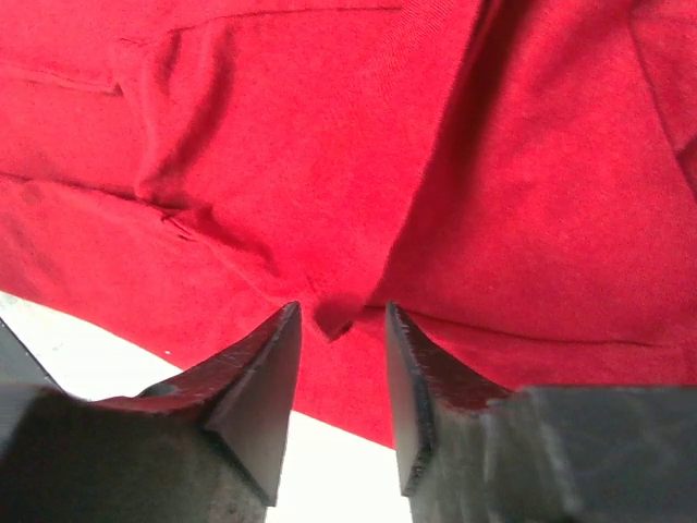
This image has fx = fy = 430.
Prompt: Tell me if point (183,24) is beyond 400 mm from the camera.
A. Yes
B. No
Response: B

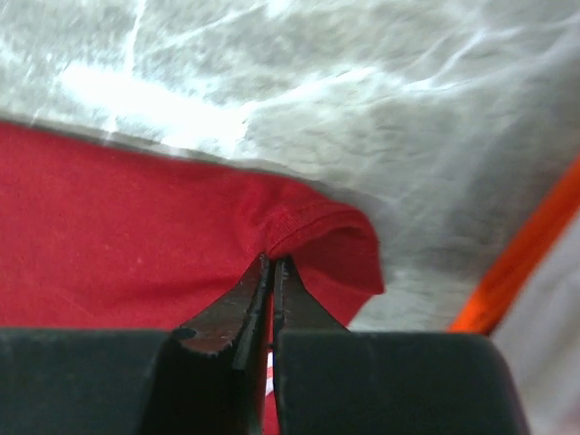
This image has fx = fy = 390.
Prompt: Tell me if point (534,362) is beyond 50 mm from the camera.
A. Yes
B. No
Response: A

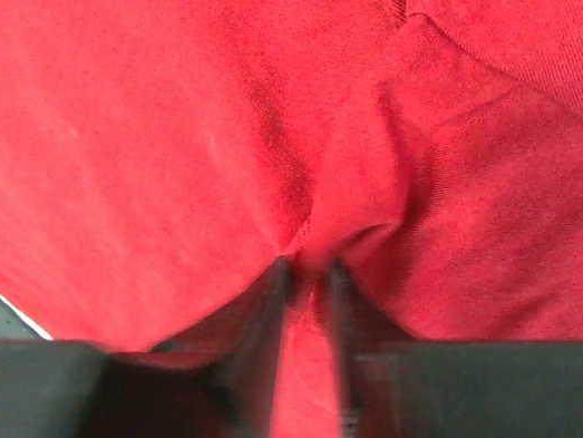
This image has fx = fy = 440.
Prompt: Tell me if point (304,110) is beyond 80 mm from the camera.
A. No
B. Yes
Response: B

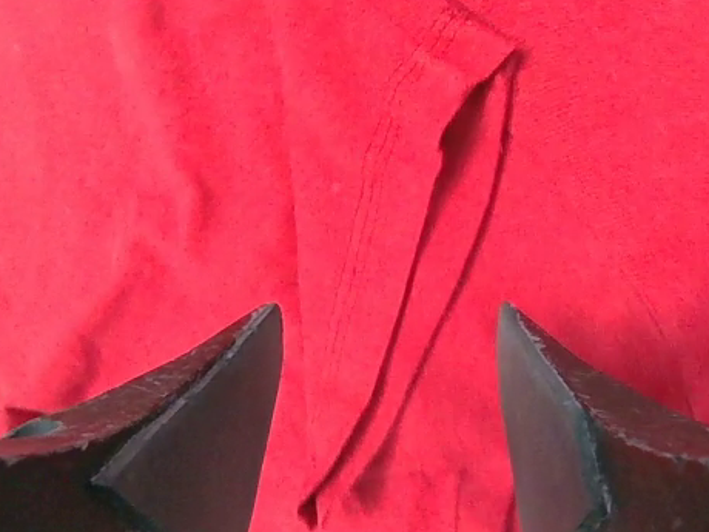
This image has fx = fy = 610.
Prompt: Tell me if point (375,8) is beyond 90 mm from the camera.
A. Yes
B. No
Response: A

